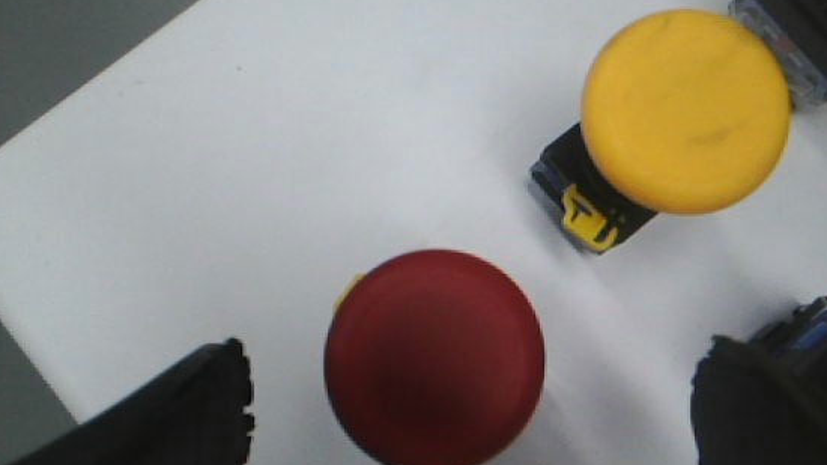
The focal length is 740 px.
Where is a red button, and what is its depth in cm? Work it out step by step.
Pixel: (433, 360)
Edge pixels: (324, 363), (543, 363)
Size in pixels = 543 - 324 = 219 px
Physical size ≈ 3.8 cm
Depth = focal length × physical size / size in pixels = 740 × 3.8 / 219 = 12.8 cm
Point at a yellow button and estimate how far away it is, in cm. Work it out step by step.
Pixel: (684, 109)
Edge pixels: (581, 112), (791, 112)
Size in pixels = 791 - 581 = 210 px
Physical size ≈ 3.9 cm
Depth = focal length × physical size / size in pixels = 740 × 3.9 / 210 = 13.7 cm
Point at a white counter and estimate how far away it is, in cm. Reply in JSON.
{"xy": [293, 166], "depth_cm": 20.6}
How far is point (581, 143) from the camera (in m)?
0.173
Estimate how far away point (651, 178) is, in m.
0.133
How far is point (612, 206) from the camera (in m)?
0.171
